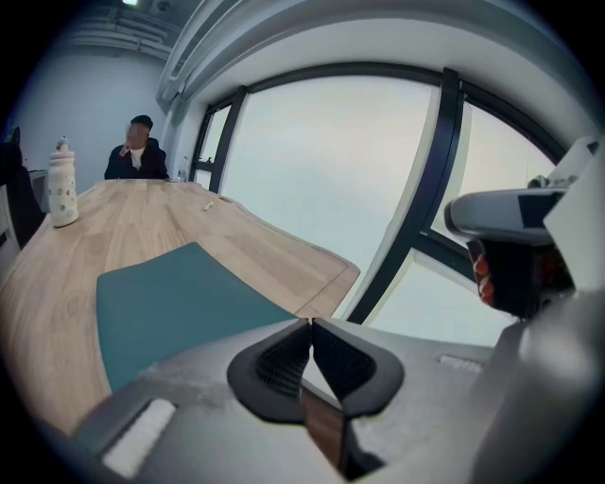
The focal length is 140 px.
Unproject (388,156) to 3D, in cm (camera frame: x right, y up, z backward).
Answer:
(38.4, 41.1, -54.9)

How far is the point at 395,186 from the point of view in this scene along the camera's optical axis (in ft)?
1.832

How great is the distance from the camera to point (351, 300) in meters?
0.702

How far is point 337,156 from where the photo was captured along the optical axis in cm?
67.2

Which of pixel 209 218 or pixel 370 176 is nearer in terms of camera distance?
pixel 209 218

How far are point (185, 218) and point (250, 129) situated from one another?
44.66 inches

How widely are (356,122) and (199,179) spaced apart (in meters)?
1.926

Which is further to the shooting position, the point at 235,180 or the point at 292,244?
the point at 235,180

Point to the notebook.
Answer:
(170, 303)

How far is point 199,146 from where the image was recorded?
142.0 centimetres

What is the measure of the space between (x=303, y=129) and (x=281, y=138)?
0.182 metres

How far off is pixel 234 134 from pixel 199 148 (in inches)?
33.54

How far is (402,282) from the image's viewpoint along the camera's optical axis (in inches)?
23.29

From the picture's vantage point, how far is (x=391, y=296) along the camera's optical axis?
62.1 cm

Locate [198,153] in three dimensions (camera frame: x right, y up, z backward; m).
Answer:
(-1.446, 1.220, -1.450)

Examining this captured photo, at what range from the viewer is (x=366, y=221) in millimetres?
652

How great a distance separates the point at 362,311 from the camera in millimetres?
636

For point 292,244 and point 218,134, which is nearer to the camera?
point 292,244
